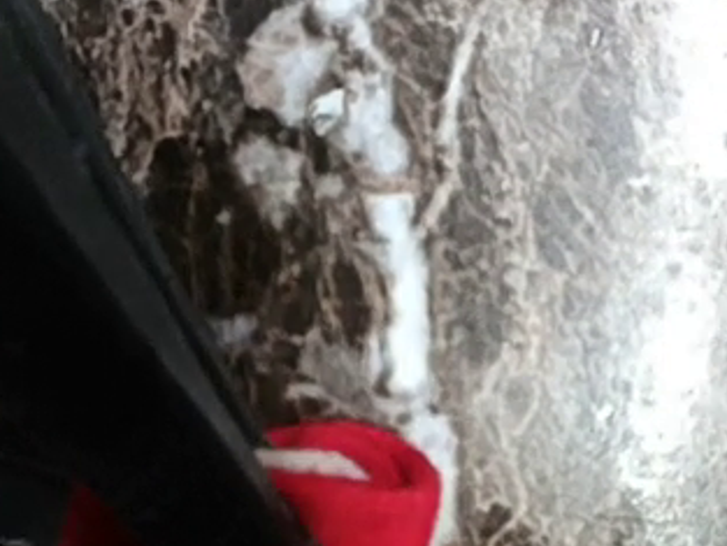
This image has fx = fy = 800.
* **the surface at <159, 170> z-depth:** 9.8 centimetres
* **camera-to-surface at <598, 270> distance:** 9.4 centimetres
* **range the surface at <598, 270> to the surface at <479, 279>:** 1.4 centimetres
* **the surface at <579, 273> ↔ the surface at <159, 170> distance:** 5.4 centimetres
* **depth to the surface at <386, 351>:** 9.7 centimetres
* **depth reading for the surface at <579, 273>:** 9.4 centimetres
* **depth of the surface at <472, 101>:** 9.4 centimetres
